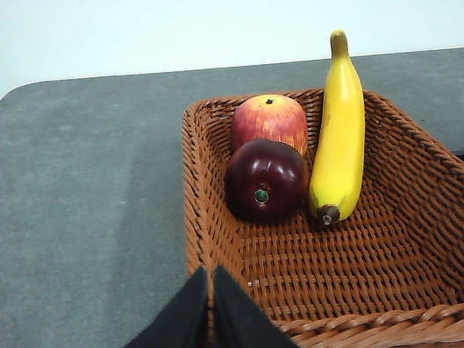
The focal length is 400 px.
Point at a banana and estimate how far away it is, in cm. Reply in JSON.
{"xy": [336, 181], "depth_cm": 29.1}
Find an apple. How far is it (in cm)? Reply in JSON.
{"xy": [271, 117], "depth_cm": 33.2}
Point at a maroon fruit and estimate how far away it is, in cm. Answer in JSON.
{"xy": [267, 175], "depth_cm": 29.0}
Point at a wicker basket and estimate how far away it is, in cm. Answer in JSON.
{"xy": [386, 282], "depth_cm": 26.1}
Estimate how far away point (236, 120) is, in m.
0.35
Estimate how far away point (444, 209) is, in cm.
27.5
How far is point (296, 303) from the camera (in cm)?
25.2
